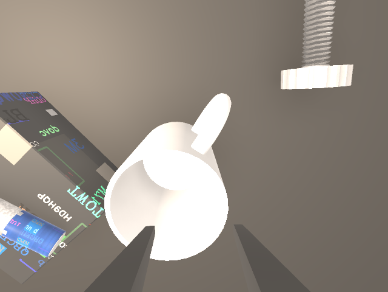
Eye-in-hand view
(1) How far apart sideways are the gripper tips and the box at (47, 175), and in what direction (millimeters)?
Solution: Probably 99 mm left.
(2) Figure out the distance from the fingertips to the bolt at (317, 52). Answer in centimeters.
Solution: 14.9 cm.
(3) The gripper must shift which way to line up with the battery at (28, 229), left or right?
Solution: I'd say left.
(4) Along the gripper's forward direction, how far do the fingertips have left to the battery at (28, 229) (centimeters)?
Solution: About 3.6 cm along the axis.
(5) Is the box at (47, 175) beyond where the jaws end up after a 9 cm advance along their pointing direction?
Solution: No
